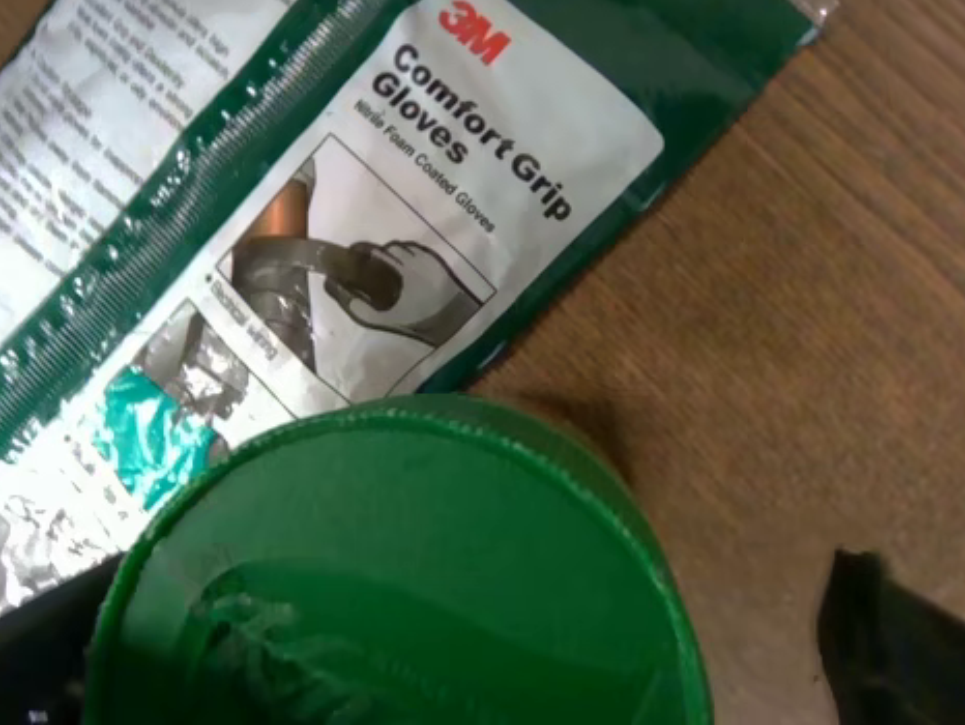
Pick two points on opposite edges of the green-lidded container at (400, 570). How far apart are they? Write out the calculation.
Physical size ≈ 5.5 cm
Edges: (125, 560), (663, 560)
Apparent size = 663 - 125 = 538 px
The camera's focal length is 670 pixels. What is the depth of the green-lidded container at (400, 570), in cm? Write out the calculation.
Distance = focal length * physical size / apparent size = 670 * 5.5 / 538 = 6.8 cm
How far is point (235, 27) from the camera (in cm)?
14.8
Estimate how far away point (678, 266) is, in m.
0.15
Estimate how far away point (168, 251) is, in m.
0.15
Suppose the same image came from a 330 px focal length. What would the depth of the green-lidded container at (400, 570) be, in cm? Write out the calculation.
Distance = focal length * physical size / apparent size = 330 * 5.5 / 538 = 3.4 cm
